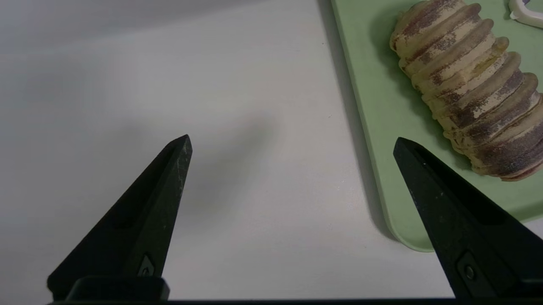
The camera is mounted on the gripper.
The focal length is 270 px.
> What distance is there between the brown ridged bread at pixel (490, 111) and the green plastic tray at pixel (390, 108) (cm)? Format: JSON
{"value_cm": 6.5}
